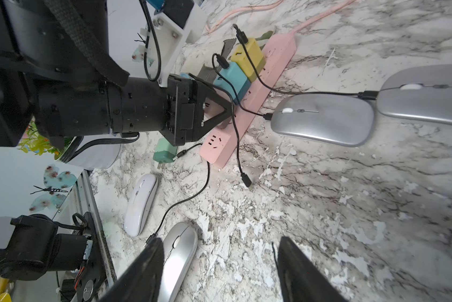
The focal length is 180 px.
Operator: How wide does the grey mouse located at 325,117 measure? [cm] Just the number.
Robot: 5.5
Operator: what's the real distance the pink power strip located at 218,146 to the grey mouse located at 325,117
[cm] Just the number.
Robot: 14.3
